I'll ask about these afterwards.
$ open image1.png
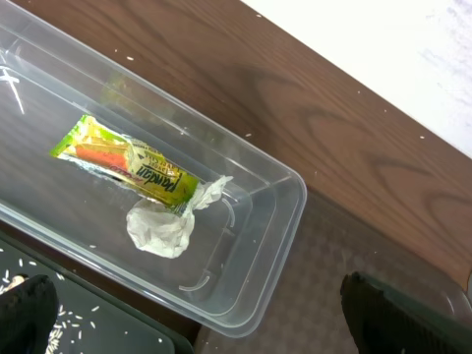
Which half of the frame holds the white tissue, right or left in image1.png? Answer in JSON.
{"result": "left"}
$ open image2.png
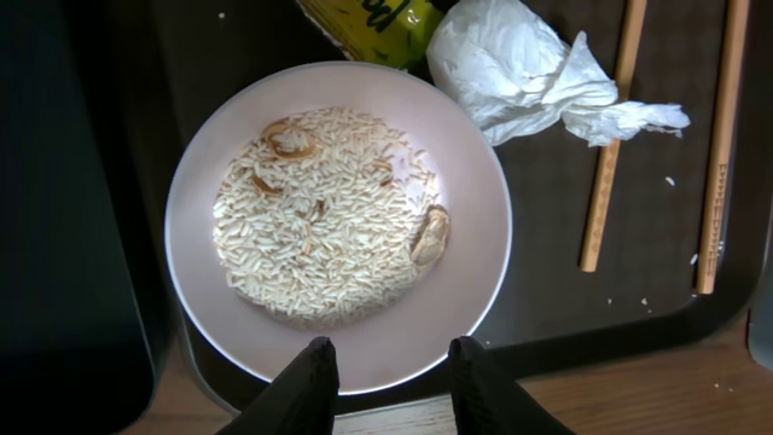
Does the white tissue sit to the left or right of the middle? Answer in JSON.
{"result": "right"}
